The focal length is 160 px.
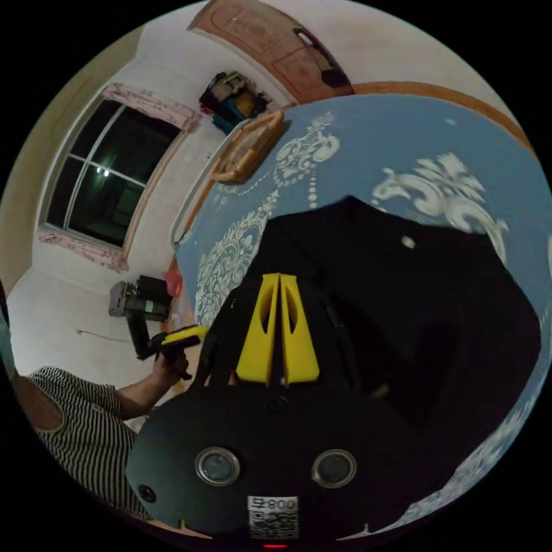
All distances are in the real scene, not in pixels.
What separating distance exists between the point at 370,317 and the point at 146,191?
3.369m

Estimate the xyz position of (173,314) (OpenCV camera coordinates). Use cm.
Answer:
(-191.9, 62.3, 259.2)

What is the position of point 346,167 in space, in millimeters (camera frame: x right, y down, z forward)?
(155, -257, 293)

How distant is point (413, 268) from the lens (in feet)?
0.594

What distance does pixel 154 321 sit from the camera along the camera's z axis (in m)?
2.738

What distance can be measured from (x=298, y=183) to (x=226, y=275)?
33.9 centimetres

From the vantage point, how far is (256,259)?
388 millimetres

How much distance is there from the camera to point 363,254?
23.5cm

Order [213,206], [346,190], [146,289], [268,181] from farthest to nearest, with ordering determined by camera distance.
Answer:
[146,289], [213,206], [268,181], [346,190]

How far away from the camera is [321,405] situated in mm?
44

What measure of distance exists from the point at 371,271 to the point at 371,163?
9.56 inches

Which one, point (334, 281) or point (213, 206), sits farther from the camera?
point (213, 206)

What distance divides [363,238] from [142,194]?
3.445 meters

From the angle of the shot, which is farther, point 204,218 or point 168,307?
point 168,307

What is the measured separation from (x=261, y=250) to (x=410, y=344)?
13.72 inches

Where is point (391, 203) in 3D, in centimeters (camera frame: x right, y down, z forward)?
(19.8, -13.5, 22.1)

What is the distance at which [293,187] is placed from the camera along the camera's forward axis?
15.34 inches

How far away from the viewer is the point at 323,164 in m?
0.339

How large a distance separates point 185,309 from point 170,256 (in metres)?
1.305

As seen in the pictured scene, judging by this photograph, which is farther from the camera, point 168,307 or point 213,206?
point 168,307

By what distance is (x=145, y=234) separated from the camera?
2324 millimetres

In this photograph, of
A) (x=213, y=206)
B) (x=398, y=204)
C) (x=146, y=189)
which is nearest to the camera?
(x=398, y=204)

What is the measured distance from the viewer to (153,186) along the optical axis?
78.74 inches
